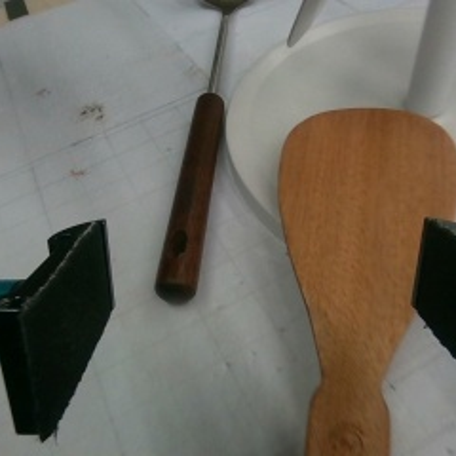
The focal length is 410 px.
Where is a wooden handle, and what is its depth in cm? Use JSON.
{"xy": [183, 251], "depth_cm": 17.5}
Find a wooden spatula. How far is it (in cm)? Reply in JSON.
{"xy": [369, 170], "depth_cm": 17.9}
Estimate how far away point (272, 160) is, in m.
0.207
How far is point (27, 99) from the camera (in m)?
0.291
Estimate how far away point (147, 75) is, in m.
0.289
